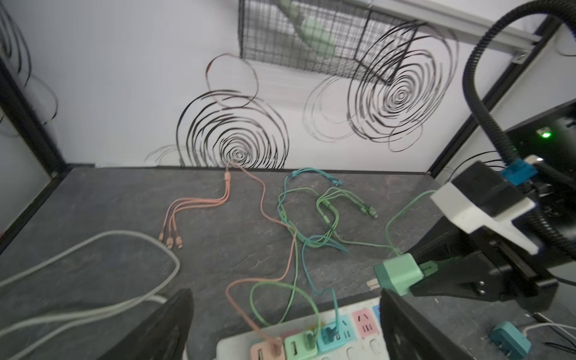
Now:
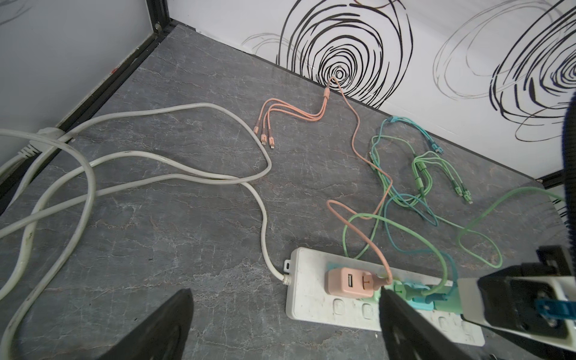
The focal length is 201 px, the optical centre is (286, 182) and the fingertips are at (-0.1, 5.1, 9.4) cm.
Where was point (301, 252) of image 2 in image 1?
[221, 346]
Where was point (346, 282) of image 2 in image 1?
[257, 358]
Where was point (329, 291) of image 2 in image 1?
out of view
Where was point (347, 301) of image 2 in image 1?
out of view
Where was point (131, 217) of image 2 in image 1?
out of view
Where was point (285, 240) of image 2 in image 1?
[203, 339]
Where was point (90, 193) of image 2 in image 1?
out of view
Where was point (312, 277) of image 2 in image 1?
out of view
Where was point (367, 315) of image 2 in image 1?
out of view
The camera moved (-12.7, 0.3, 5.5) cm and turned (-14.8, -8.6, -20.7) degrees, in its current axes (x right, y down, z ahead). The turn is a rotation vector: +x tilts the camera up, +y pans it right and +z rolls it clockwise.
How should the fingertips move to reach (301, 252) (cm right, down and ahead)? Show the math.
Match in image 1: (221, 346)
Lens distortion: small
With the camera's turn undone = (221, 346) rotated by (14.8, 8.6, 20.7) degrees = (223, 248)
Shift in x = 223 - 301 = -78 px
Pixels from centre = 223 - 286 = -63 px
Depth = (focal length * move right - pixels from centre * move ahead) / shift = (201 * (-12.7) - (-63) * 5.5) / (-78) = (-2552.7 - (-346.5)) / (-78) = -2206.2 / (-78) = 28.3 cm
Right of the camera ~ 2.1 cm
Down from the camera ~ 9.1 cm
From the fingertips = (right, down, depth) - fingertips = (2.1, 9.1, 28.3) - (-0.1, 5.1, 9.4) = (2.2, 4.0, 18.9) cm
Would the fingertips close on that exact spot? no
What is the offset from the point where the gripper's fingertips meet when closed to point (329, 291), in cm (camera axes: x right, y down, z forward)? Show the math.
Match in image 1: out of view, so can't triangulate
Estimated depth ~ 24.8 cm
Right of the camera ~ 5.3 cm
Down from the camera ~ 12.5 cm
From the fingertips = (right, down, depth) - fingertips = (5.3, 12.5, 24.8) - (-0.1, 5.1, 9.4) = (5.4, 7.4, 15.4) cm
Would the fingertips close on that exact spot? no
